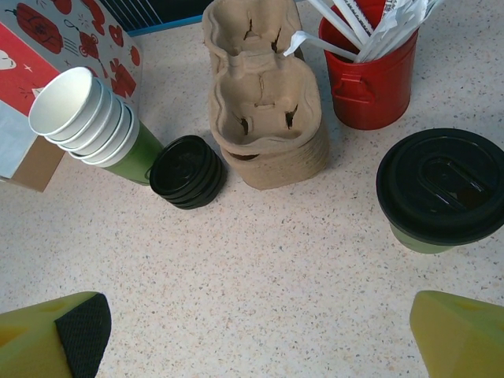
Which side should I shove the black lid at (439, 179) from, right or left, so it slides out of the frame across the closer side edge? Left
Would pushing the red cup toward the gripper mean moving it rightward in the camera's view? No
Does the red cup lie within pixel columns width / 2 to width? Yes
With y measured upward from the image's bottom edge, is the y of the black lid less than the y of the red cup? Yes
